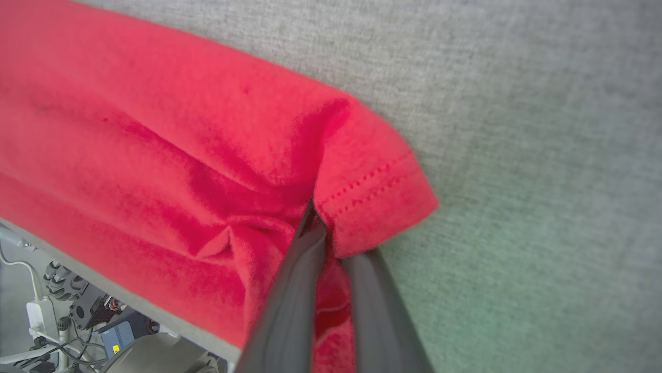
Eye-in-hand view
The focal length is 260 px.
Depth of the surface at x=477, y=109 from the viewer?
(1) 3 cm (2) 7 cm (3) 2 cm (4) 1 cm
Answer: 2
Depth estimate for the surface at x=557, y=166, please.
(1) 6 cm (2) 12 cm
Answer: 1
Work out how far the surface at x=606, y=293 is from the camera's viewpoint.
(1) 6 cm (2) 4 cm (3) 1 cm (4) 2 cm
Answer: 1
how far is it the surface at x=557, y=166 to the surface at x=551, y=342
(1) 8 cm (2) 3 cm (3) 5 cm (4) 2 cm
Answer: 3
